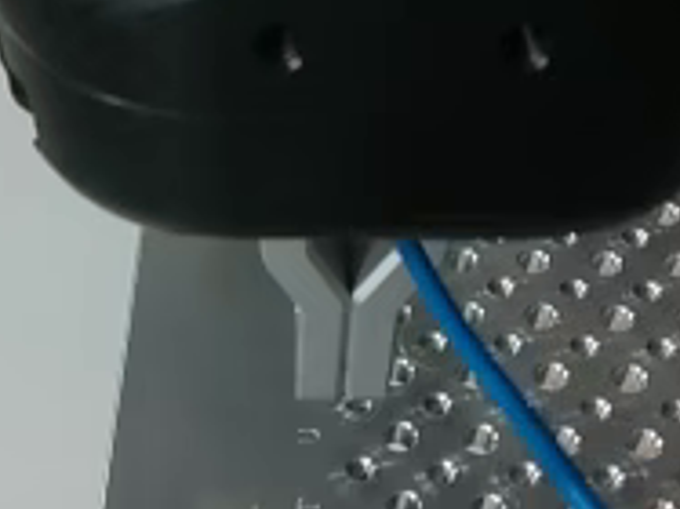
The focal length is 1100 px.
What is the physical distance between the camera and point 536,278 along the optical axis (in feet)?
1.036

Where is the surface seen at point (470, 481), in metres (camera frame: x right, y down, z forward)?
(0.032, 0.056, 0.270)

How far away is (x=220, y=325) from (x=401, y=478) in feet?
0.218

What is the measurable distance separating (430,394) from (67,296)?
10.7 cm

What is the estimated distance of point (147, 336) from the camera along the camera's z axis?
0.971 ft

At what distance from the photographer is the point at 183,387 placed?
11.23 inches

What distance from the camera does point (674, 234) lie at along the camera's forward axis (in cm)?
32.8

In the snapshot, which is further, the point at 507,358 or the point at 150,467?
the point at 507,358

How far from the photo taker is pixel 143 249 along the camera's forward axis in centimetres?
31.8

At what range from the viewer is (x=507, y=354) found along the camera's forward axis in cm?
29.6

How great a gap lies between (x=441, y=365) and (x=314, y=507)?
0.054 meters

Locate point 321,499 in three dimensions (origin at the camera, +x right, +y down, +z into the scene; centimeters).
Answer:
(-0.4, 5.9, 26.4)

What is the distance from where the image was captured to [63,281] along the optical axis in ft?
1.029

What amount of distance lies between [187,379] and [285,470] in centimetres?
3.8

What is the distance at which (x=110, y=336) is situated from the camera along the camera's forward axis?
301 mm

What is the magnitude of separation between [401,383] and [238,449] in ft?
0.156

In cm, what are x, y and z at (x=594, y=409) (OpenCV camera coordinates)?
(6.6, 4.0, 28.9)

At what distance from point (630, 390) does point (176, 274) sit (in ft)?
0.417

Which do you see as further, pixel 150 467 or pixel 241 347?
pixel 241 347

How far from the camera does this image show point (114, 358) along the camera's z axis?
0.295m
